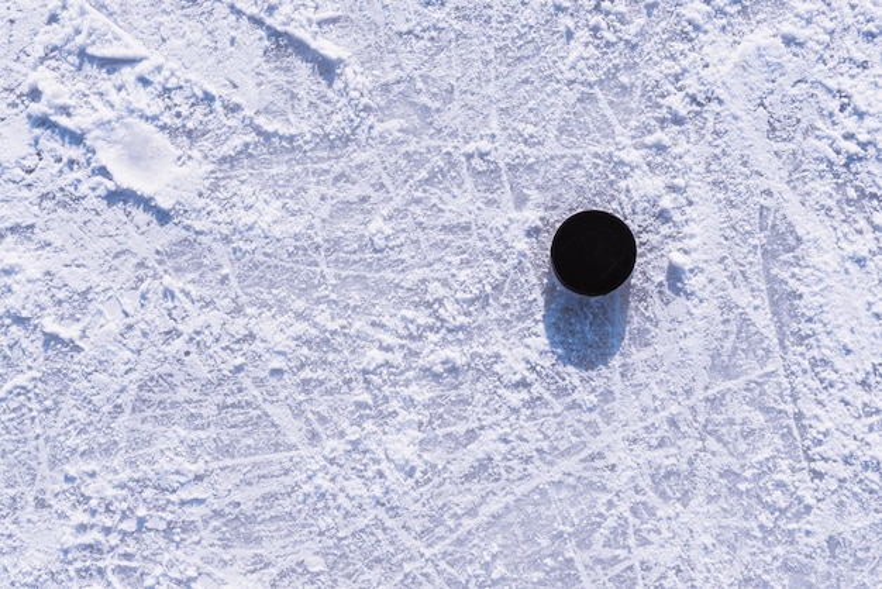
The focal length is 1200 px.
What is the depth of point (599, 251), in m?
1.042
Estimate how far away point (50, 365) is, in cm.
106.9
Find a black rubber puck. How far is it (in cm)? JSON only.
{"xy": [593, 252], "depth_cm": 104.2}
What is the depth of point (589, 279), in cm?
103.8
